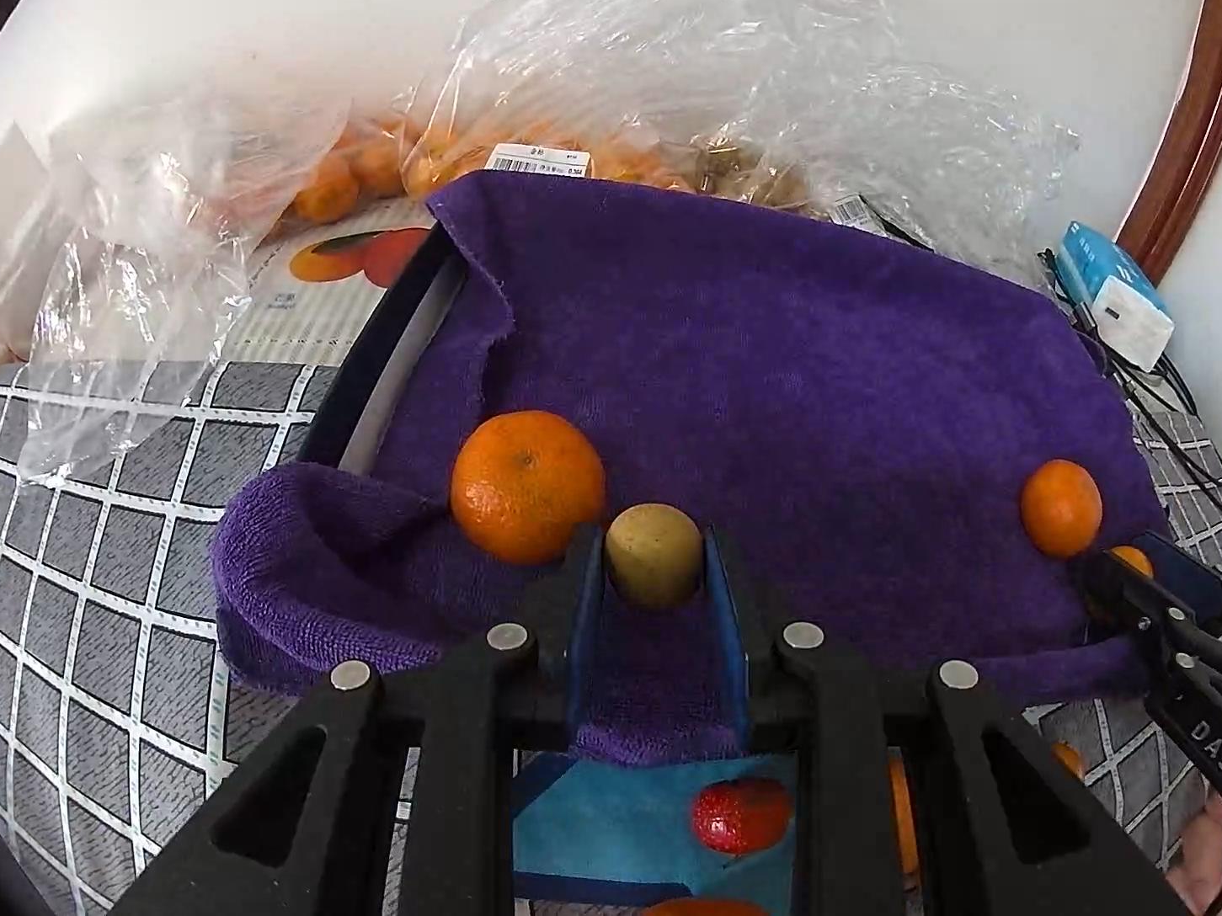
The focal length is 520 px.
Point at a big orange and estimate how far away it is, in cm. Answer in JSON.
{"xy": [526, 481], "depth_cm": 12.1}
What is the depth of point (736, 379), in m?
0.193
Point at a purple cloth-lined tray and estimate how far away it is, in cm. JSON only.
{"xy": [850, 401], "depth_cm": 19.6}
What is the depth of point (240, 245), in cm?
13.6
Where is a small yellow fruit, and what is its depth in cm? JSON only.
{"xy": [653, 545], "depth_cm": 10.5}
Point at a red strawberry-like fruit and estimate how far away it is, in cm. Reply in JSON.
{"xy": [737, 815], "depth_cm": 8.7}
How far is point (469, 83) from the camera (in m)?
0.239
